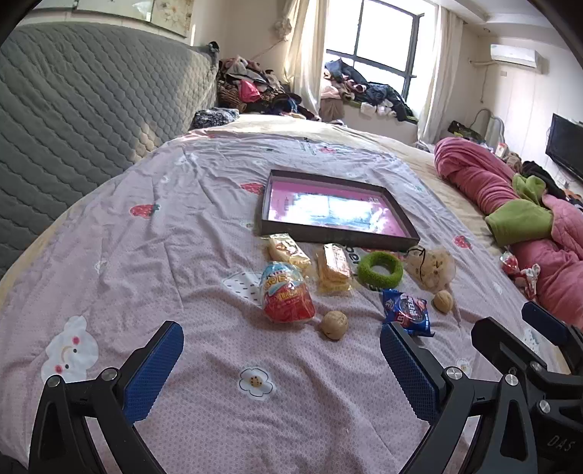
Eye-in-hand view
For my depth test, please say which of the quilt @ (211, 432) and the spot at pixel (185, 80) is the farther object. The spot at pixel (185, 80)
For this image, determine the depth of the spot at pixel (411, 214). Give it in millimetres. 543 millimetres
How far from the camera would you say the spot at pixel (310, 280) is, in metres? 0.322 metres
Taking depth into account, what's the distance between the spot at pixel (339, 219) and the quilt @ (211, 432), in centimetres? 42.1 centimetres
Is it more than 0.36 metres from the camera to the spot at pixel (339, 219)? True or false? True
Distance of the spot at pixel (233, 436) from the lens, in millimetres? 142 millimetres
